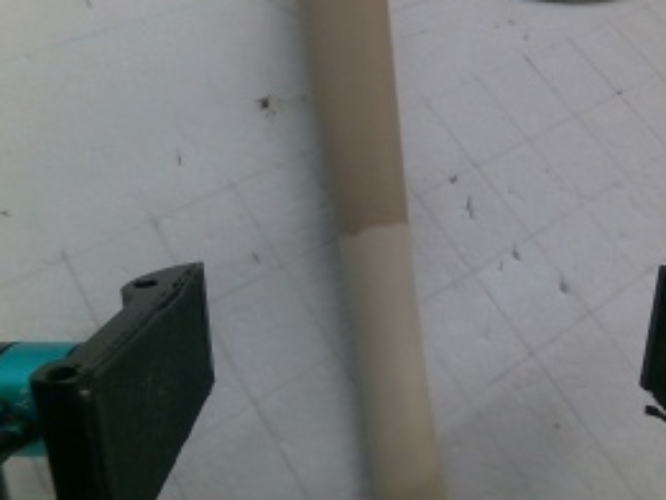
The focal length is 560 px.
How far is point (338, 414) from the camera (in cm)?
11.6
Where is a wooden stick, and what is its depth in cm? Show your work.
Position in the image: (376, 279)
Opposite edges: (340, 272), (411, 263)
Apparent size = √((411 − 340)² + (272 − 263)²) = 72 px
True size ≈ 1.7 cm
Distance from the camera = focal length × true size ÷ apparent size = 560 × 1.7 ÷ 72 = 13.2 cm
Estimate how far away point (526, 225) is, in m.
0.144
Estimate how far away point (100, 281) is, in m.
0.119
